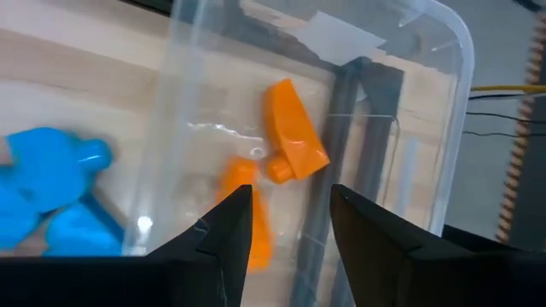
Poking the blue block at (84, 233) so it moves toward the image's vertical centre line: right or left side? Answer: left
Is pulling the blue block at (84, 233) to the left in the photo a way to move it away from the orange block at (300, 159)? Answer: yes
